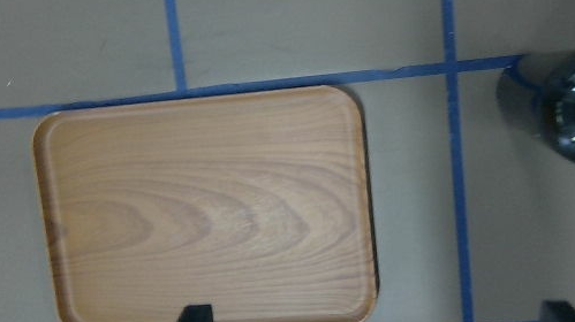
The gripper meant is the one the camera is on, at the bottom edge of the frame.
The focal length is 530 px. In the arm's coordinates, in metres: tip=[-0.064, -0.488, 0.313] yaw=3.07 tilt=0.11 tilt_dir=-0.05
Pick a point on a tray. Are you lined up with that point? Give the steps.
Tray: pixel (227, 202)
Spot straight below the gripper: (383, 150)
Error right in the image ≈ -0.144 m
Error up in the image ≈ -0.050 m
Image right, in the arm's axes = (cos(yaw), sin(yaw)) = (cos(3.07), sin(3.07)) = (-0.997, 0.072)
Image up, in the arm's axes = (-sin(yaw), cos(yaw)) = (-0.072, -0.997)
Move = error right * image right + error up * image up = -0.144 * (-0.997, 0.072) + (-0.050) * (-0.072, -0.997) = (0.147, 0.039) m
Goal = tip + move = (-0.064, -0.488) + (0.147, 0.039) = (0.083, -0.449) m
Length of the move = sqrt(0.147^2 + 0.039^2) = 0.152 m
Lined up (within 0.02 m)? 0.152 >= 0.02, so no
